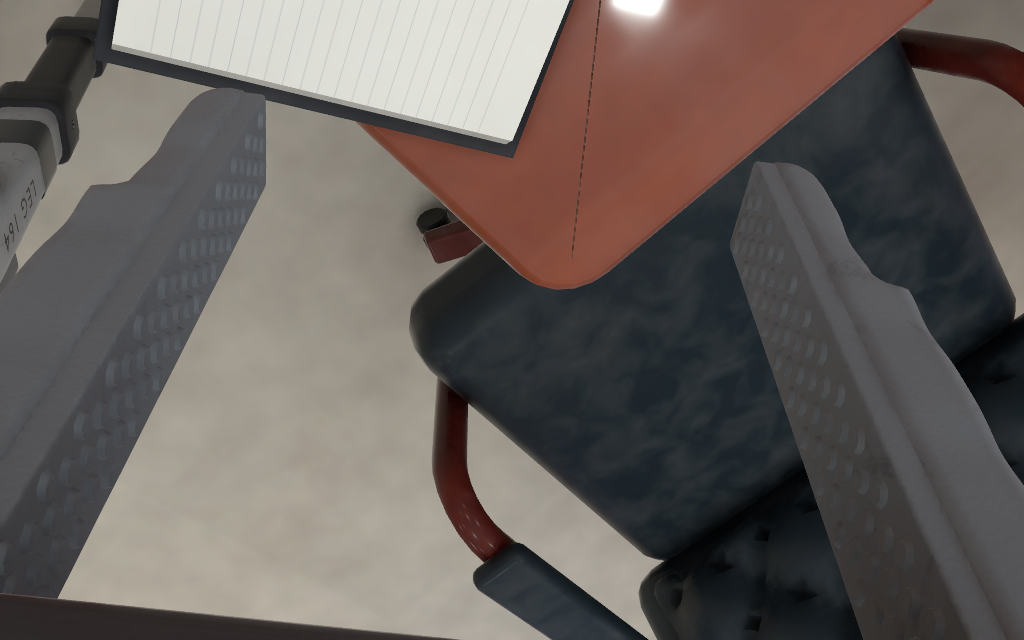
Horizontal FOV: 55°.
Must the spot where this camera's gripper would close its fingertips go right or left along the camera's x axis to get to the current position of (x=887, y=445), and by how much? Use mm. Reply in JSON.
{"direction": "right", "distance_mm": 41}

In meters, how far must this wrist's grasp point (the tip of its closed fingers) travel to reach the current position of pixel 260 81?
0.33

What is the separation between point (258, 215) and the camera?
1.34 m

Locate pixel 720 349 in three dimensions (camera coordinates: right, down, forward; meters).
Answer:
(0.217, 0.031, 1.017)

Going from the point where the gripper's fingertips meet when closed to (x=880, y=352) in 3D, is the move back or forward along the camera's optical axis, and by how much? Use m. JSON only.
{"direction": "back", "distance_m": 0.049}

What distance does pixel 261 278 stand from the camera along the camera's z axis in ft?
4.59

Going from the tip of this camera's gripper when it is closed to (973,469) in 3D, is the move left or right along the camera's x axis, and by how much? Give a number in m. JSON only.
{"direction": "right", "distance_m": 0.049}

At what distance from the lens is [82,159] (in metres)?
1.24

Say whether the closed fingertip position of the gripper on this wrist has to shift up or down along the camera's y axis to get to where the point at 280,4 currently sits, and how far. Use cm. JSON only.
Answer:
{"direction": "up", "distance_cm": 11.7}

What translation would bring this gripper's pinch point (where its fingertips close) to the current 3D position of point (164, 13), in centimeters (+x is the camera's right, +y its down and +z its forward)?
(-15.2, -11.0, 26.4)

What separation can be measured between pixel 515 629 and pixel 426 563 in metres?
0.31

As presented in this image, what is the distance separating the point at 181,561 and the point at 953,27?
1508 millimetres

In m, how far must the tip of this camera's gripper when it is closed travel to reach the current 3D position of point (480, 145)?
0.36

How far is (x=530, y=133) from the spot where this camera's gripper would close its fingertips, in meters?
0.36

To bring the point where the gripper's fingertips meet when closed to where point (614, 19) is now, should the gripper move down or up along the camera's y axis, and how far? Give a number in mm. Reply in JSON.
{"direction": "up", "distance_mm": 128}

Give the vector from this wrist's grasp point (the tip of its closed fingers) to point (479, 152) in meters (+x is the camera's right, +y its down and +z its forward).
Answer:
(-0.017, -0.064, 0.354)

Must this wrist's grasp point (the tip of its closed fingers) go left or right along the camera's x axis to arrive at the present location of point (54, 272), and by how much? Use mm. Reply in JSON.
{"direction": "left", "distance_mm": 50}

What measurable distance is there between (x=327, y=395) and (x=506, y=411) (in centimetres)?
63.1

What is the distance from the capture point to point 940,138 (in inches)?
37.52

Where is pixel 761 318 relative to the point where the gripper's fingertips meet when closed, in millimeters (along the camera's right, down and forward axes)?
(39, 25, -16)
